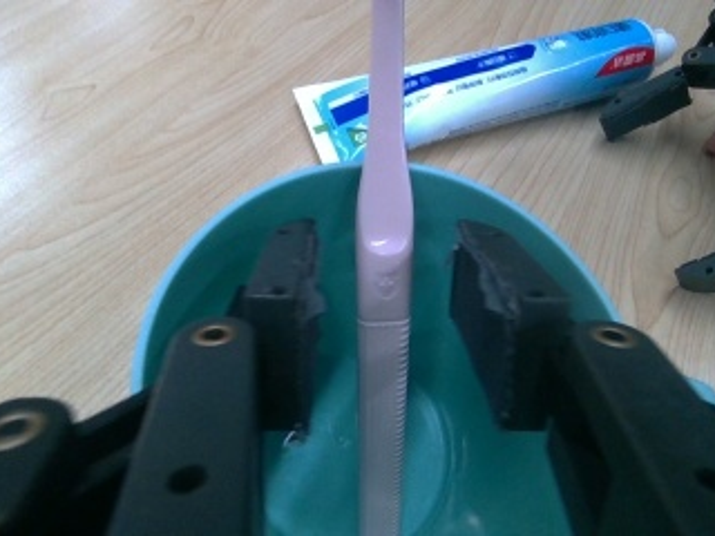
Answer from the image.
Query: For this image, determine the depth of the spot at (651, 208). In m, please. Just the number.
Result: 0.243
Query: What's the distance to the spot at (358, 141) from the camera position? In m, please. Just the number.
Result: 0.234
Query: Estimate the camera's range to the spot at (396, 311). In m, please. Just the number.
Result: 0.096
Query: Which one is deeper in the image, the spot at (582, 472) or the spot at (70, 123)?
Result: spot at (70, 123)
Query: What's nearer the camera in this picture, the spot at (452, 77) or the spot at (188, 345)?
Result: spot at (188, 345)
